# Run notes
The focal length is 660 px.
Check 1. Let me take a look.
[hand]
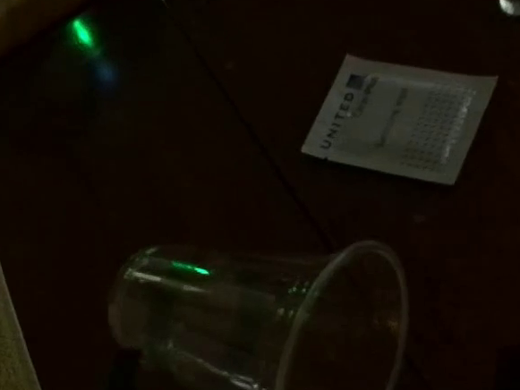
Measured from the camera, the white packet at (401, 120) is 32.5 cm away.
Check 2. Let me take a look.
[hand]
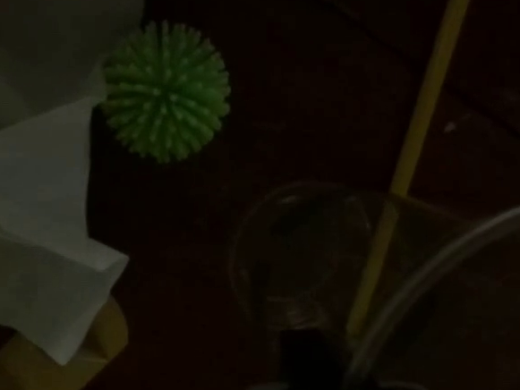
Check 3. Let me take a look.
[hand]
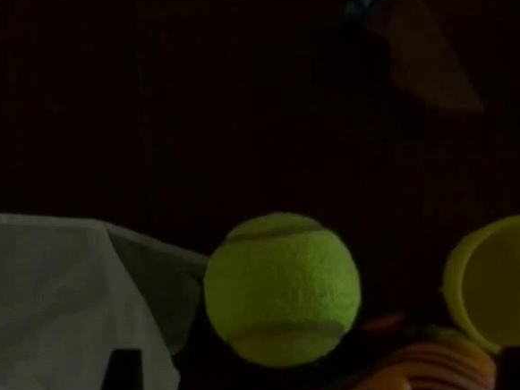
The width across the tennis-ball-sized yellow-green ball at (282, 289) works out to 6.1 cm.
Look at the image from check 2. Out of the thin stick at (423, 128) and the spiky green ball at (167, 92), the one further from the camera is the thin stick.
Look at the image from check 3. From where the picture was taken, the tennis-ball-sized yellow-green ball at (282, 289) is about 25.1 cm away.
